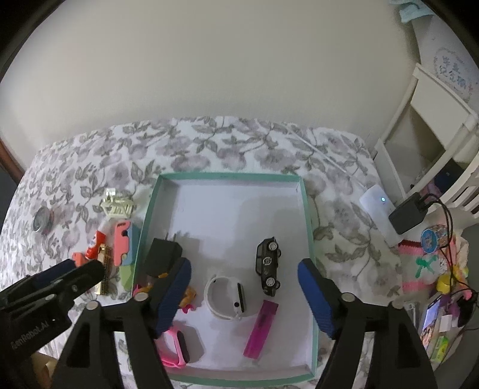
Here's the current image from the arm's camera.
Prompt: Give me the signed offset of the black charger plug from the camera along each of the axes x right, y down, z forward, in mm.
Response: (-101, 56, 216)

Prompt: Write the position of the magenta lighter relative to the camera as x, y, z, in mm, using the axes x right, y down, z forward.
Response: (23, 147, 193)

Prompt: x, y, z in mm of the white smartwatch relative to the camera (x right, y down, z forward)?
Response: (-21, 112, 219)

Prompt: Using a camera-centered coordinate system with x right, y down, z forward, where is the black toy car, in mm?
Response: (31, 66, 210)

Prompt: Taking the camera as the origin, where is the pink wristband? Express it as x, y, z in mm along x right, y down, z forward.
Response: (-79, 161, 168)

